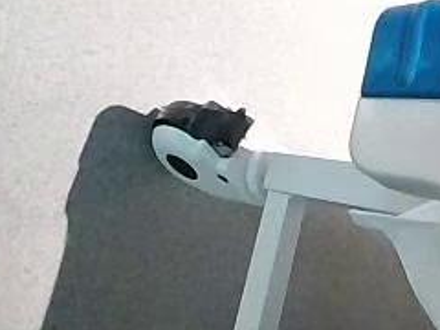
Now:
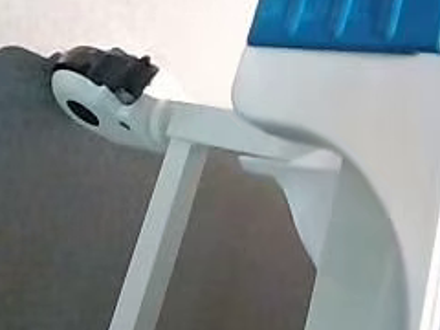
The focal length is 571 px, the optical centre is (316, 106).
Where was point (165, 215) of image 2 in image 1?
[269, 270]
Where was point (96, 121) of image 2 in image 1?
[195, 176]
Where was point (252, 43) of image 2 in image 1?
[366, 94]
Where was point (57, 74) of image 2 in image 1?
[157, 130]
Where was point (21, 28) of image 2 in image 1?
[122, 87]
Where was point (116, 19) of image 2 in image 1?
[208, 73]
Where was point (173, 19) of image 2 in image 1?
[262, 70]
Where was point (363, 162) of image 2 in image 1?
out of view
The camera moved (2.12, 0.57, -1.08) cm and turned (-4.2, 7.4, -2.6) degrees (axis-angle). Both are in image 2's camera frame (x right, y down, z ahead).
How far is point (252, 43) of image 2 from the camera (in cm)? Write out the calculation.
Match in image 1: (366, 94)
Lens distortion: small
With the camera's turn undone = (366, 94) rotated by (4.2, -7.4, 2.6) degrees = (294, 53)
Parallax in x = 294 - 252 = 42 px
Pixels from centre = 294 - 316 = -22 px
Depth = (focal length * move right - pixels from centre * move ahead) / parallax = (571 * 2.12 - (-22) * (-1.08)) / 42 = (1210.52 - 23.76) / 42 = 1186.76 / 42 = 28.3 cm
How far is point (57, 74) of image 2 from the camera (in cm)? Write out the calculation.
Match in image 1: (157, 130)
Lens distortion: small
With the camera's turn undone = (157, 130) rotated by (4.2, -7.4, 2.6) degrees = (74, 79)
Parallax in x = 74 - 57 = 17 px
Pixels from centre = 74 - 316 = -242 px
Depth = (focal length * move right - pixels from centre * move ahead) / parallax = (571 * 2.12 - (-242) * (-1.08)) / 17 = (1210.52 - 261.36) / 17 = 949.16 / 17 = 55.8 cm
